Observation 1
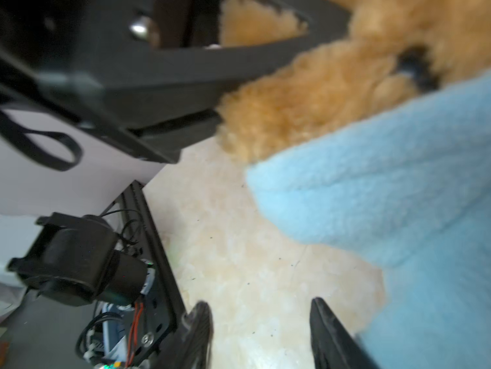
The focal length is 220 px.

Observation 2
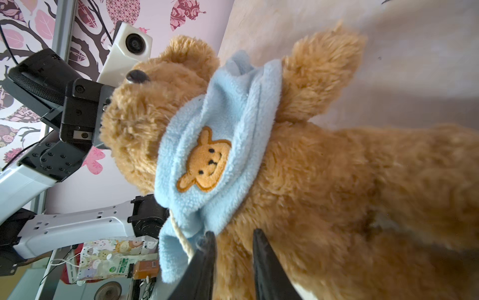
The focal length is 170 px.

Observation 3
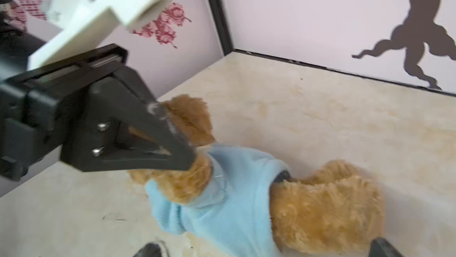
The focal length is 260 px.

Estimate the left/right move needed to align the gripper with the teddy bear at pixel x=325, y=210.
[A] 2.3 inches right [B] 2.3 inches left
A
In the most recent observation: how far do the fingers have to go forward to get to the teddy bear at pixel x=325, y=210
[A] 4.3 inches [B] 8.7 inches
A
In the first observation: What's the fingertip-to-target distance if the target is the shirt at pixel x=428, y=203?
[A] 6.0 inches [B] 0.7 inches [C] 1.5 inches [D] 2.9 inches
D
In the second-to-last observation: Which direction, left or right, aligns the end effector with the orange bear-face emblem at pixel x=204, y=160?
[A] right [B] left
B
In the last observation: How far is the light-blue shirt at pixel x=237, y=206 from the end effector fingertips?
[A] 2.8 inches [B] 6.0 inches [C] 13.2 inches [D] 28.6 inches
B
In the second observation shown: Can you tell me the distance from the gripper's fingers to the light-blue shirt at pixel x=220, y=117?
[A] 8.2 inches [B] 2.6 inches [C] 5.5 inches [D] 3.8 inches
B
